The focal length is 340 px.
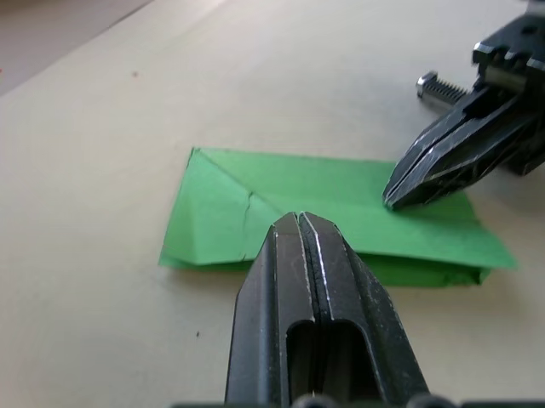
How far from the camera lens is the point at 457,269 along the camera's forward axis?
0.459 feet

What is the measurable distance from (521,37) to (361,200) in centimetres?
9.8

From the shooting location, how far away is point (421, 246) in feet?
0.47

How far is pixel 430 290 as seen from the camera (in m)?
0.14

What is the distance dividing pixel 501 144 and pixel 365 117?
7.3 cm

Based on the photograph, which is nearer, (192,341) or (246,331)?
(246,331)

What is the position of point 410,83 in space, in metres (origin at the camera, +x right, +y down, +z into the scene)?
(0.089, -0.077, 0.215)

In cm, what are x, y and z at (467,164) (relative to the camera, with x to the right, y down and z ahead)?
(8.3, -1.6, 14.1)

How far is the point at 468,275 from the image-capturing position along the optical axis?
0.14 metres

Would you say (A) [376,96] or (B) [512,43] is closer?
(B) [512,43]

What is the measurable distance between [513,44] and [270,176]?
0.396 ft

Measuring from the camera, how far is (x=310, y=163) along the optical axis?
16.9 centimetres

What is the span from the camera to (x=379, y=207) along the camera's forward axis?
0.502 feet

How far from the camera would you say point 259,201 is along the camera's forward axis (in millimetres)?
150

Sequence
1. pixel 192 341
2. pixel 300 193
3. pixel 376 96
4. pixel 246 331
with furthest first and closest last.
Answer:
pixel 376 96 → pixel 300 193 → pixel 192 341 → pixel 246 331

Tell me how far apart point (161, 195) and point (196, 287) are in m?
0.05

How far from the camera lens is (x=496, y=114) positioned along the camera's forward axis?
0.14m

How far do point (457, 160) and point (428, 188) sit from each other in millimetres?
17

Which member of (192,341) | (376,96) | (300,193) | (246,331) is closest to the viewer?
(246,331)

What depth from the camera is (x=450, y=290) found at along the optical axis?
135 millimetres

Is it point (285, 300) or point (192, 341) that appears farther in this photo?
point (192, 341)

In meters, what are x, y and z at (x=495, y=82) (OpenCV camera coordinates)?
(0.101, -0.055, 0.150)

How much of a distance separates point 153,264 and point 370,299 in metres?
0.10
